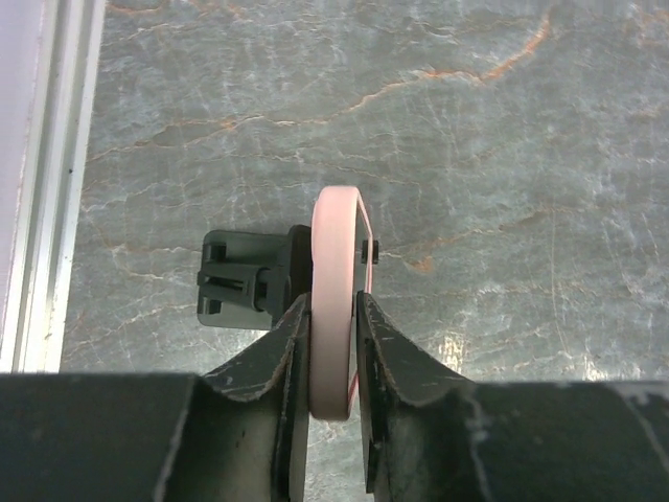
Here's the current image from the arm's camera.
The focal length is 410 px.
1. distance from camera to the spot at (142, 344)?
around 301 mm
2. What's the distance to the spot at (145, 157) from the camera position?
around 305 mm
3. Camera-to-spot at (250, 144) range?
around 310 mm
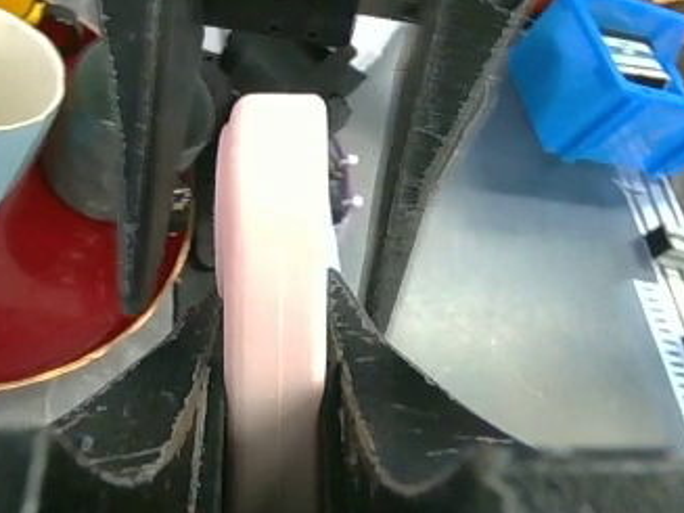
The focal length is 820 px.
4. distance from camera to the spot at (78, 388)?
around 464 mm
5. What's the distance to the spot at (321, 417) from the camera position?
around 92 mm
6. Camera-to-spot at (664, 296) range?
around 819 mm
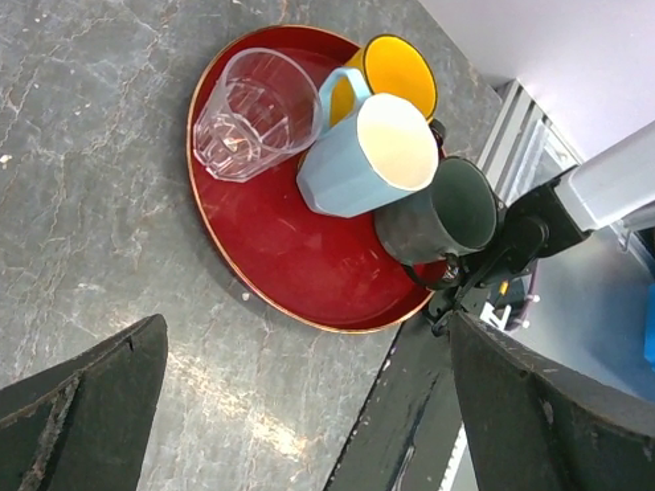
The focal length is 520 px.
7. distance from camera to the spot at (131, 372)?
around 117 mm
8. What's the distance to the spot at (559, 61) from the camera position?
around 709 mm
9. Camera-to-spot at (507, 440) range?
around 105 mm
